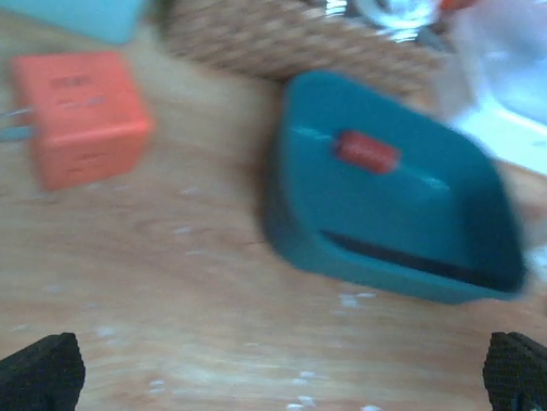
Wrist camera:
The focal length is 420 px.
### Depth reading at pixel 263,247? I need it in mm. Reply in plain English.
Seen from the camera, pixel 263,247 lies at a depth of 319 mm.

### If I drew a straight line from pixel 263,247 to pixel 546,10, how long would it be? I need it in mm. Reply in plain English.
The real-world distance between pixel 263,247 and pixel 546,10 is approximately 440 mm.

### Say the depth of pixel 523,253. I need it in mm. Reply in plain English.
Pixel 523,253 sits 359 mm from the camera.

### quick check: pixel 173,269 or pixel 546,10 closer to cam? Reply in plain English.
Between pixel 173,269 and pixel 546,10, the lens is nearest to pixel 173,269.

### Any idea how far pixel 450,30 is from pixel 484,183? I need it in mm. Reply in plain English.
Straight-line distance, pixel 450,30 to pixel 484,183: 216 mm.

### What's the 3D distance pixel 173,269 to pixel 523,253? I need it in mm. Reply in plain English.
Pixel 523,253 lies at a distance from pixel 173,269 of about 293 mm.

